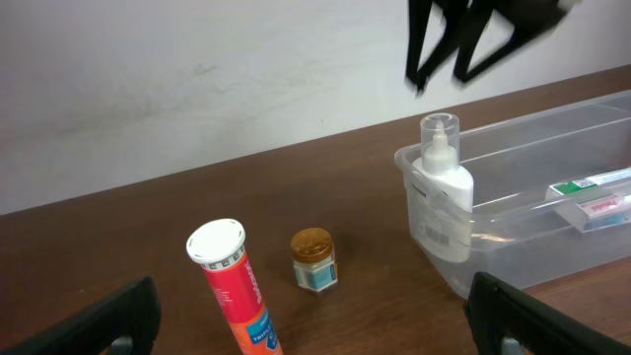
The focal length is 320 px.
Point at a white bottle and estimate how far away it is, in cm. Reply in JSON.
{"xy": [437, 164], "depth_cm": 26.1}
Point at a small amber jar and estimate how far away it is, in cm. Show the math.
Pixel: (312, 241)
Endpoints: (309, 229), (319, 291)
Span in pixels = √((319 − 309)² + (291 − 229)²) = 63 px
Real span ≈ 6.0 cm
Distance = focal length × real span ÷ span in pixels = 320 × 6.0 ÷ 63 = 30.5 cm
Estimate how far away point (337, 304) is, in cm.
29.3
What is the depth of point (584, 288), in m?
0.262
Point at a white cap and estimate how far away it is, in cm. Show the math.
Pixel: (218, 238)
Endpoints: (189, 254), (242, 227)
Span in pixels = √((242 − 189)² + (254 − 227)²) = 59 px
Real span ≈ 3.1 cm
Distance = focal length × real span ÷ span in pixels = 320 × 3.1 ÷ 59 = 16.8 cm
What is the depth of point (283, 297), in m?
0.310
